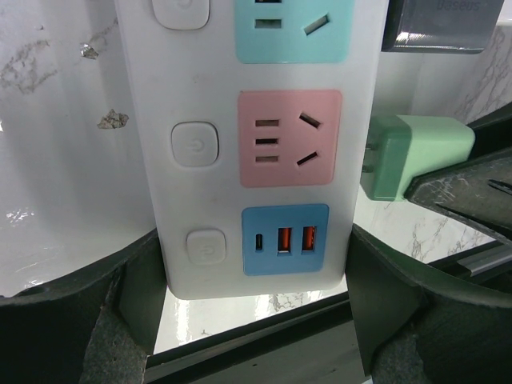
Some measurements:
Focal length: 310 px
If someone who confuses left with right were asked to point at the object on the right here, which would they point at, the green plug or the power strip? the power strip
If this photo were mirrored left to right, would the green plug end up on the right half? no
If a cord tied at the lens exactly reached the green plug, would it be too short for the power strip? no
